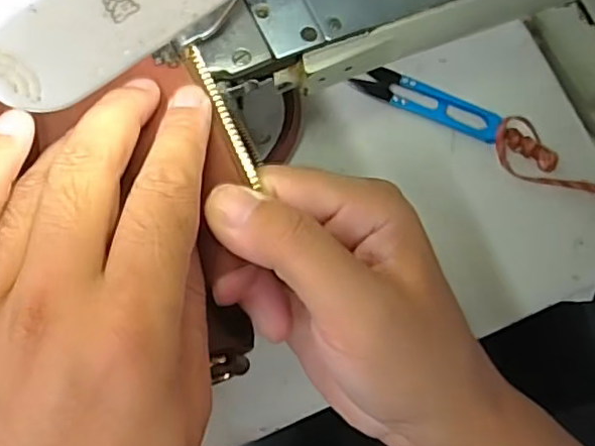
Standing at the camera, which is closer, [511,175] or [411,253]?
[411,253]

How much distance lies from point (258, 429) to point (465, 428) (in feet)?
0.462

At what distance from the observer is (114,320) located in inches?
6.20

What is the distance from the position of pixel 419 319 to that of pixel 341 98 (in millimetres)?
197

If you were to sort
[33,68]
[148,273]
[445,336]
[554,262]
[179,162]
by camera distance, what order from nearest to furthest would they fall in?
[33,68] < [148,273] < [179,162] < [445,336] < [554,262]

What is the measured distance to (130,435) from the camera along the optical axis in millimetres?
156

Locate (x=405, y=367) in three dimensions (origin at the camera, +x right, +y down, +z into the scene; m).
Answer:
(0.035, 0.046, 0.202)

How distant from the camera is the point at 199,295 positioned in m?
0.197

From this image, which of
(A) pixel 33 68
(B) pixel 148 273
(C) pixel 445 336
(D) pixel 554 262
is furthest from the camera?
(D) pixel 554 262

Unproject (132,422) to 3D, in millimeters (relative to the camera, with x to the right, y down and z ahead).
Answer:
(-41, 49, 156)

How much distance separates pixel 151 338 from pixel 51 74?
0.076 meters

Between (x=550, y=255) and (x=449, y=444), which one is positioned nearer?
(x=449, y=444)

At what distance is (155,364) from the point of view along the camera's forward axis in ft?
0.526

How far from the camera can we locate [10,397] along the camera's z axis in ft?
0.504

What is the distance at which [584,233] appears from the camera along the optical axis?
1.152 ft

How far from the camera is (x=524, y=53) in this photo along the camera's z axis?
14.84 inches

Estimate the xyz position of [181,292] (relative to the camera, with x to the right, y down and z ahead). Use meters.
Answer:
(-0.033, 0.019, 0.173)

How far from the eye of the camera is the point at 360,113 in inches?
14.49

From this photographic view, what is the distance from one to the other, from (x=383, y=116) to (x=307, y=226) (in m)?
0.192

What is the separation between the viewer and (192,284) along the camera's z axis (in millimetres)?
196

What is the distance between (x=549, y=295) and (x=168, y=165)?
0.252 meters

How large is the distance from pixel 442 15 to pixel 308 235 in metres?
0.116

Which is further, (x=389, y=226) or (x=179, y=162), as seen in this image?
(x=389, y=226)
